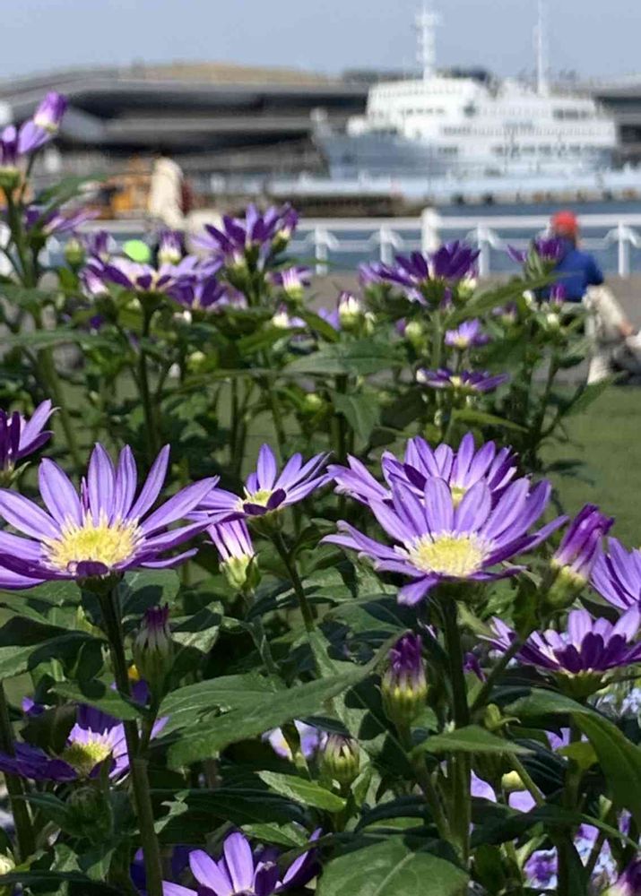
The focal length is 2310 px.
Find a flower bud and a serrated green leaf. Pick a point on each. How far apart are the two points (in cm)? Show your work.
Flower bud: pixel (576, 555), depth ≈ 63.7 cm
Serrated green leaf: pixel (470, 743), depth ≈ 59.2 cm
Gap across the image ≈ 5.6 cm
Depth gap = 63.7 - 59.2 = 4.5 cm
Distance = √(gap across the image² + depth gap²) = √(5.6² + 4.5²) = 7.2 cm
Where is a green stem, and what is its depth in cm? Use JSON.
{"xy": [460, 721], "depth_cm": 62.5}
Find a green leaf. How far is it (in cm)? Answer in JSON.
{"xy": [259, 717], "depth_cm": 60.6}
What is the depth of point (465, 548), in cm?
62.4
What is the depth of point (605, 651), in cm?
64.0
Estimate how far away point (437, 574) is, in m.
0.607
